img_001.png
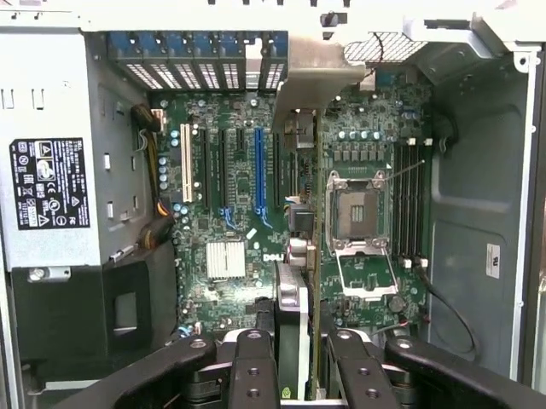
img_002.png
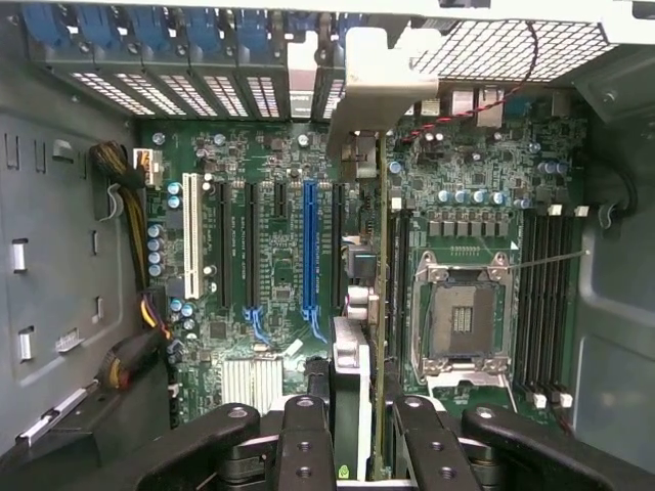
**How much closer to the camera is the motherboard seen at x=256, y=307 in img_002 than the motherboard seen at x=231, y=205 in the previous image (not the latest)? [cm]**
10.5 cm

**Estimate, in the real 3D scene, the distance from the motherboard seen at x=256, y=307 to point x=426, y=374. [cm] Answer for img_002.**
about 13.6 cm

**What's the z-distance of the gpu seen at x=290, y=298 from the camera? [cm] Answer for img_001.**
about 12.8 cm

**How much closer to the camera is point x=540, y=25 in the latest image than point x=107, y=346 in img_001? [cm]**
7.7 cm

